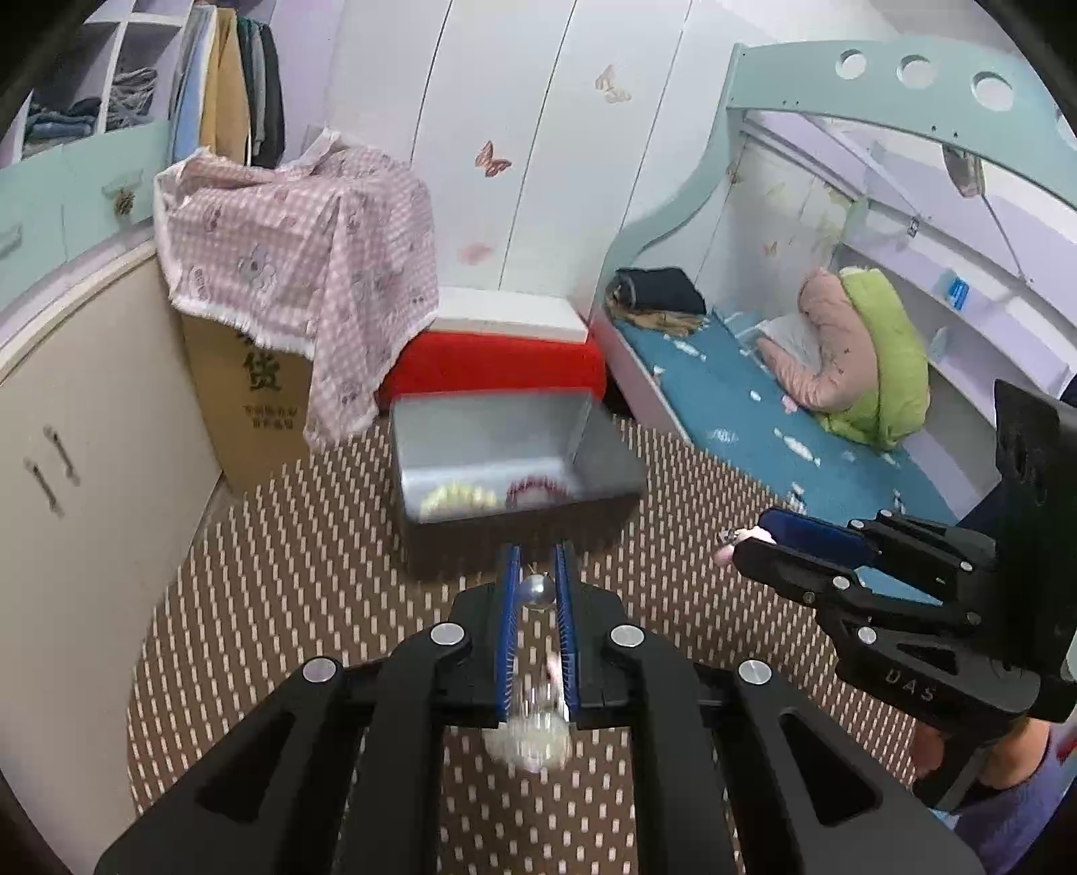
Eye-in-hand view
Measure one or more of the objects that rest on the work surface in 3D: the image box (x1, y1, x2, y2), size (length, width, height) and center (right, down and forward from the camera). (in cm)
gray open box: [391, 392, 646, 578]; [14.8, 10.1, 6.8]; [-1.9, 3.0, 26.8] cm

